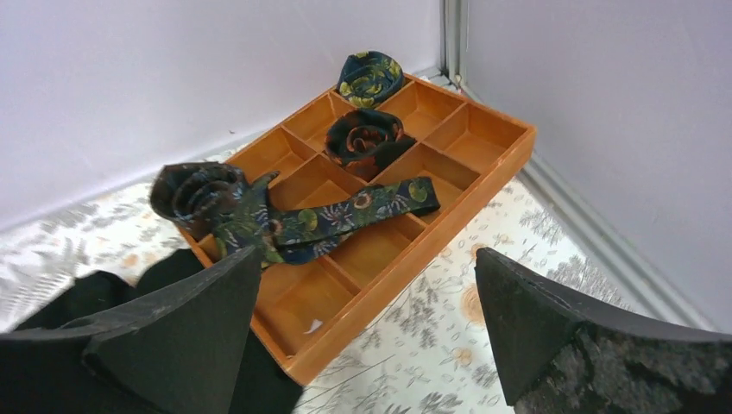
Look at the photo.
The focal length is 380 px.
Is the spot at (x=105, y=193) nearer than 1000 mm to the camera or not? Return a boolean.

True

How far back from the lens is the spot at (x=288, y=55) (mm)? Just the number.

504

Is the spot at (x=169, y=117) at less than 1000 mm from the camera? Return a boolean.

True

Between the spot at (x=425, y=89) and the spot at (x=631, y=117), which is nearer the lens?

spot at (x=631, y=117)

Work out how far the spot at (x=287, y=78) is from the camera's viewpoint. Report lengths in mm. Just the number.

526

